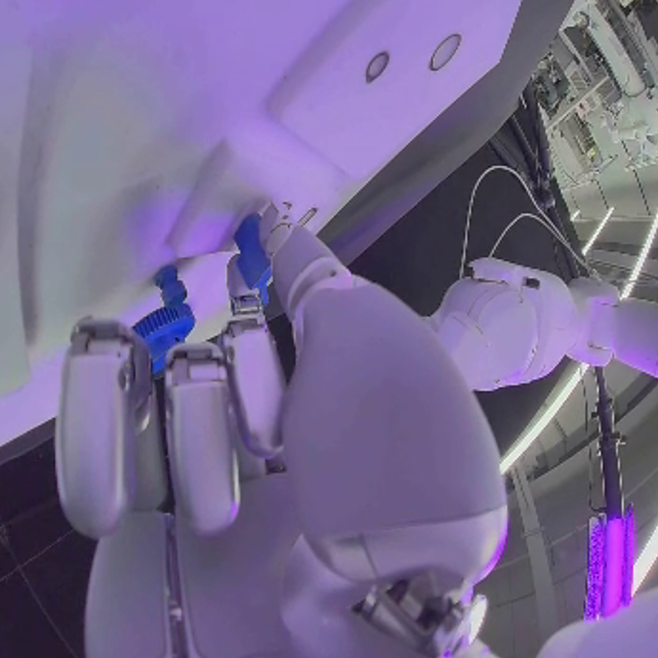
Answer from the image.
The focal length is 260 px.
Input: Does the surface at (308, 42) lie farther from the camera than the surface at (470, 138)? Reply YES or NO.
Output: NO
Input: Does the surface at (159, 140) lie farther from the camera than the surface at (174, 269)? Reply YES or NO.
Output: NO
Input: Does the surface at (164, 340) lie farther from the camera than the surface at (334, 191)? Reply YES or NO.
Output: NO
Input: What distance separates the surface at (447, 92) from the camera (mm)? A rough figure will do. Spell it out.
Output: One hundred forty-three millimetres
Input: How far apart, point to point, are the surface at (447, 92) and the surface at (174, 269) (mm)? A rough figure will do. Spell it out.
Output: Two hundred two millimetres
Input: How far is the surface at (470, 138) to the surface at (159, 140) (mm)? A rough figure will do. Spell it out.
Output: Four hundred forty-nine millimetres
